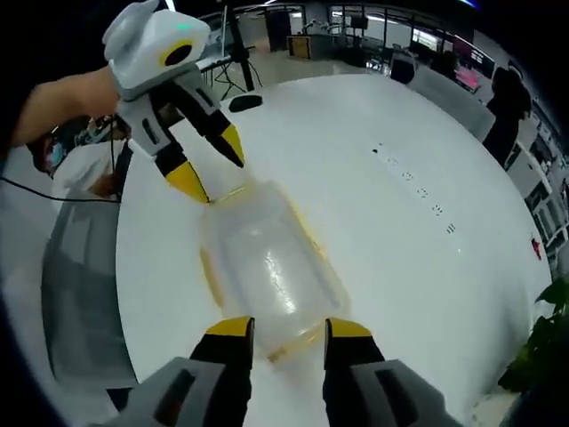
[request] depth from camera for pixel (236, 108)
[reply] 17.9in
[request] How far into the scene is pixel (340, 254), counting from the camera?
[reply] 9.5in
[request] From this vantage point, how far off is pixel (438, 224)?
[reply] 9.5in
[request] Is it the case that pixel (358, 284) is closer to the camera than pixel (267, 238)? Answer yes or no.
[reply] Yes
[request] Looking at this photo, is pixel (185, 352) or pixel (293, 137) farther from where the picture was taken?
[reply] Pixel (293, 137)
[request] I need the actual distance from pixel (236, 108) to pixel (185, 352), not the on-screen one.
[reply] 23.1in
